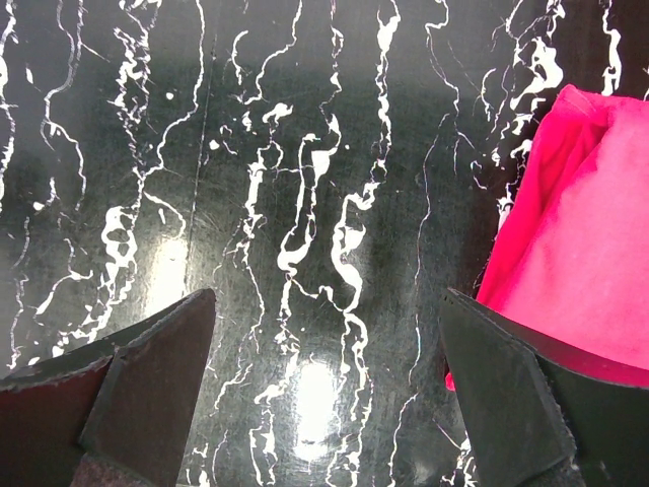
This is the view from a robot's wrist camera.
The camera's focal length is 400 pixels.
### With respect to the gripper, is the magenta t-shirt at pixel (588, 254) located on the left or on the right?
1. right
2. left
1

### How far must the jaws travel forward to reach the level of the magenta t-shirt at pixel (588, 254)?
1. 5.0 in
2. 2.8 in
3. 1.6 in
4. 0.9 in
2

